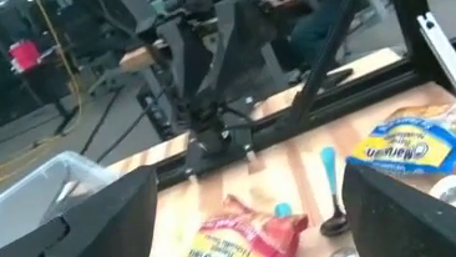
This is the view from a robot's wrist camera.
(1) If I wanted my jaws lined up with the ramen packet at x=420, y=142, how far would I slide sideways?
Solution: From here, 21.5 centimetres to the right.
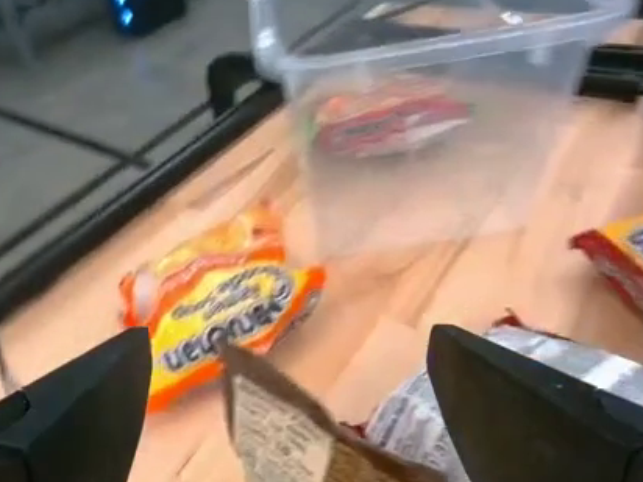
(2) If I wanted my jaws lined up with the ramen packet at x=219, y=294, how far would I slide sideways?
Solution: From here, 2.9 centimetres to the left.
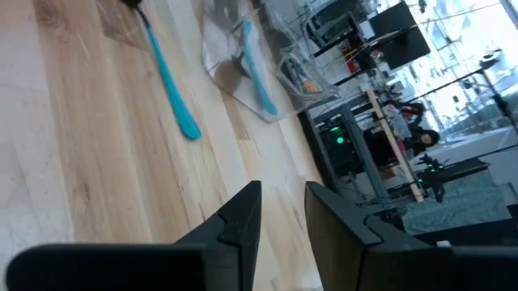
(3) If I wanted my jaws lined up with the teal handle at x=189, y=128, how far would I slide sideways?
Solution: From here, 7.5 centimetres to the left.
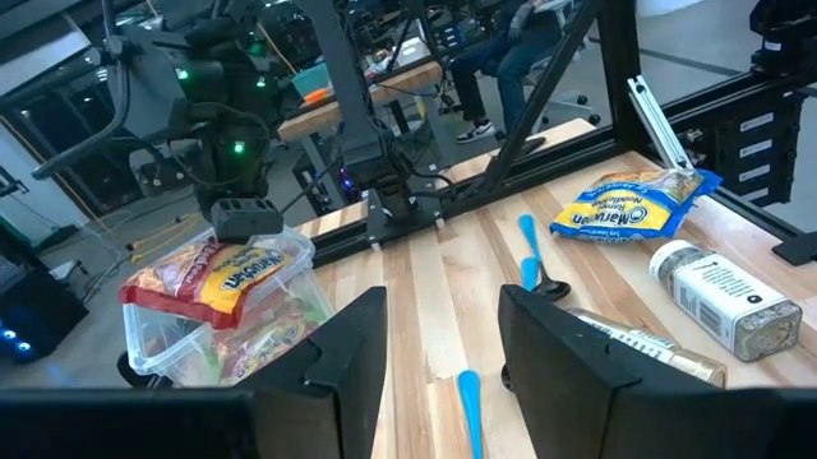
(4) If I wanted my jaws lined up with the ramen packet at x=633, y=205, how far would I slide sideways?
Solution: From here, 22.7 centimetres to the right.
